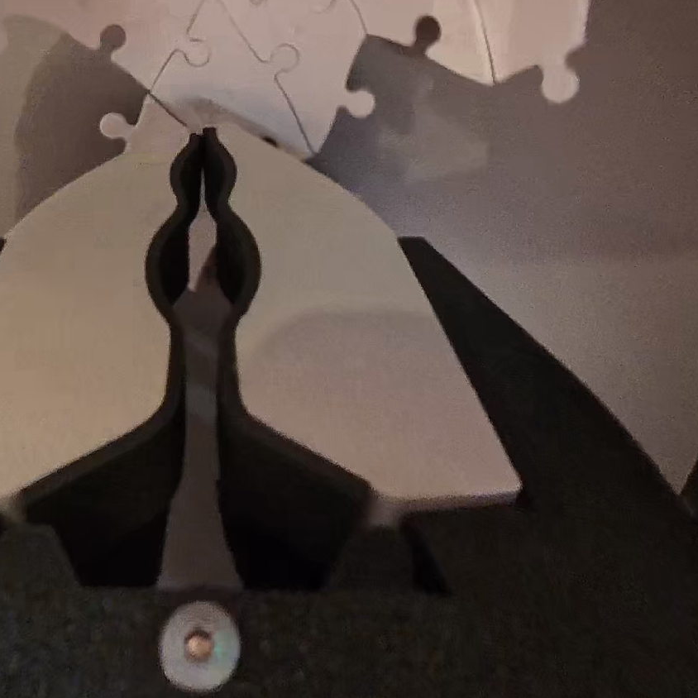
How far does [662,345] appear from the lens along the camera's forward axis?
0.169m

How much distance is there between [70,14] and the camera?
0.376ft

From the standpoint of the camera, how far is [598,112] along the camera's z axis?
5.93 inches

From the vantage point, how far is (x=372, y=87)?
0.460 feet

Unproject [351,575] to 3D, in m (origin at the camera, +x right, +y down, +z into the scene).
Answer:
(-0.001, 0.018, 0.064)

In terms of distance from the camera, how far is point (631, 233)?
0.160 m

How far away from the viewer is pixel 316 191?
10.3 centimetres

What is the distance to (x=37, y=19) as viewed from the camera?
122 mm

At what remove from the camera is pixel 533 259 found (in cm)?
15.8

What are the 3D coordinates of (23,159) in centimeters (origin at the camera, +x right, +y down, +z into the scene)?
(-7.2, -4.2, 13.1)

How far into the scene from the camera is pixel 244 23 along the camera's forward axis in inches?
4.90
